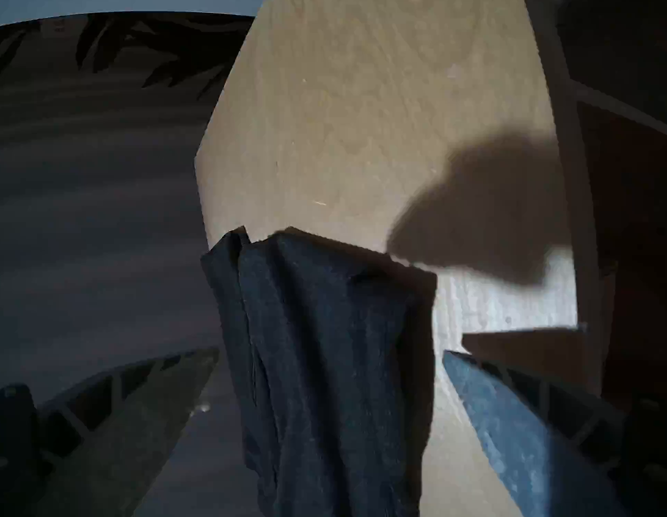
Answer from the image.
Which of the spot at (541, 365) and the spot at (122, 334) is the camera farther from?
[A] the spot at (122, 334)
[B] the spot at (541, 365)
A
Pick the nearer of the spot at (475, 469) and the spot at (439, 482).
[A] the spot at (439, 482)
[B] the spot at (475, 469)
B
In this picture, how far from the camera is the spot at (80, 471)?
[A] 5 centimetres
[B] 3 centimetres
[C] 2 centimetres
[D] 1 centimetre
A
How far is the spot at (439, 482) away from the spot at (372, 506)?
5 centimetres
Which object lies further away from the lens, the spot at (174, 509) or the spot at (372, 506)?
[A] the spot at (174, 509)
[B] the spot at (372, 506)
A
How far is the spot at (174, 509) from the spot at (80, 471)?
[A] 248 centimetres
[B] 135 centimetres
[C] 457 centimetres
[D] 73 centimetres
B
